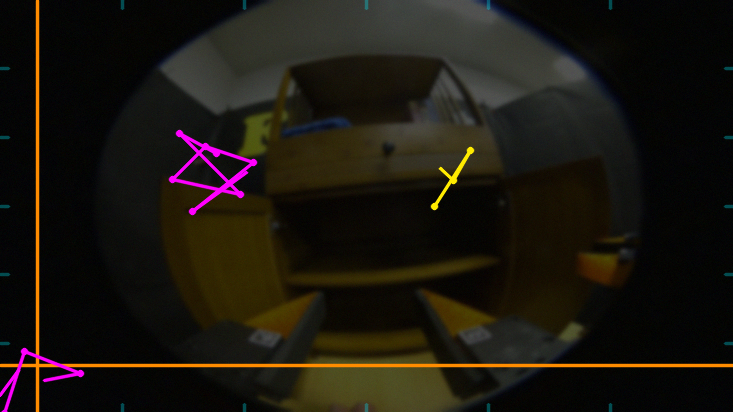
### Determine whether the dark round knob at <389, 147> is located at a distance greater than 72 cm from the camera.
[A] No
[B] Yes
[A] No

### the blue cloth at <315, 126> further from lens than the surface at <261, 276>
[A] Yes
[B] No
[A] Yes

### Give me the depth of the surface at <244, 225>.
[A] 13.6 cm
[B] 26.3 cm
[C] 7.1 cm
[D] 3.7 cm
[B] 26.3 cm

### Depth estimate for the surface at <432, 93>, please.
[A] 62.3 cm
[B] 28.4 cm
[A] 62.3 cm

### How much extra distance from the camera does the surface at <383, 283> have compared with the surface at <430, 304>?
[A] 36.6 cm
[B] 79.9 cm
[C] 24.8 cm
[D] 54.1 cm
[C] 24.8 cm

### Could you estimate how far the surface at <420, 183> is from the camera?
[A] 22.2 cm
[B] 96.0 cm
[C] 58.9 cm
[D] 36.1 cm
[D] 36.1 cm

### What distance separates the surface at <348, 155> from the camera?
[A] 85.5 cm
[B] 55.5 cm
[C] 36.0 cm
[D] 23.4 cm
[C] 36.0 cm

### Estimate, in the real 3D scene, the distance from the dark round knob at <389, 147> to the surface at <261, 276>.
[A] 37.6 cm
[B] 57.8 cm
[A] 37.6 cm

